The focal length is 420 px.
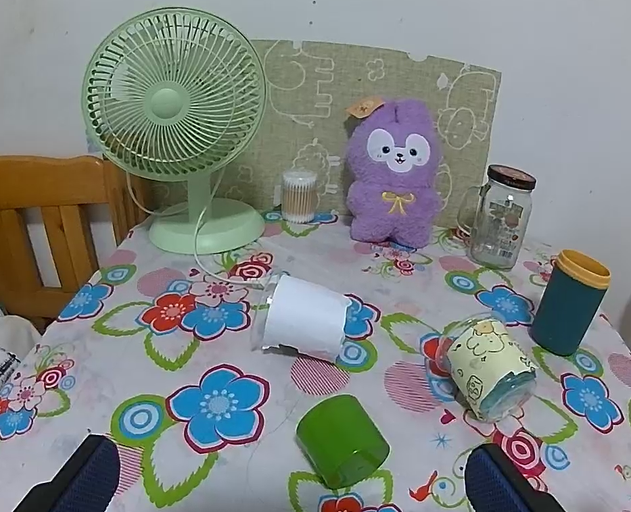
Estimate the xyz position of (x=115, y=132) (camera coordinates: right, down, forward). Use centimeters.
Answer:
(-23.2, -15.5, 44.0)

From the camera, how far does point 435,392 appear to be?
1.153 ft

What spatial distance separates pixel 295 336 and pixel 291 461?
0.364 feet

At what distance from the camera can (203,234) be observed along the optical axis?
564 millimetres

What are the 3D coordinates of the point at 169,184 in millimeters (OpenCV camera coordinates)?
(-253, -131, 696)

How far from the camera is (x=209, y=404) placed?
1.058ft

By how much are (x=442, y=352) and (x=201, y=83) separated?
37.9cm

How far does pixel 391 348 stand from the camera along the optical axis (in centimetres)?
40.4

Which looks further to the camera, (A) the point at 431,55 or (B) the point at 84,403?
(A) the point at 431,55

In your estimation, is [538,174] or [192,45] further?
[538,174]

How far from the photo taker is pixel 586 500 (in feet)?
0.80

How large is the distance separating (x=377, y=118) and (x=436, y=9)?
213mm

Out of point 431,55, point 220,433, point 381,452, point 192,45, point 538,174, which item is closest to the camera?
point 381,452

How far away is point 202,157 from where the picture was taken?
0.48 m

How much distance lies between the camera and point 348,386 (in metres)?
0.35

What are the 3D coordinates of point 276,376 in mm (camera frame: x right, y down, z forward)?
(-35, 107, 358)

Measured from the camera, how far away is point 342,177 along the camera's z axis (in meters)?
0.68

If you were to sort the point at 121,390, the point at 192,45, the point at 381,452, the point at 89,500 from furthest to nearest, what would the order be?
1. the point at 192,45
2. the point at 121,390
3. the point at 381,452
4. the point at 89,500

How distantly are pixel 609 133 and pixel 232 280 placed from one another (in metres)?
0.71

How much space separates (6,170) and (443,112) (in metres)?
0.79

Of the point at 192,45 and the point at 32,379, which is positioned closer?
the point at 32,379

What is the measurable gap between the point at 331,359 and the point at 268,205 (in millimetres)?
399

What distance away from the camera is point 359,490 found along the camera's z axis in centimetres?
26.0
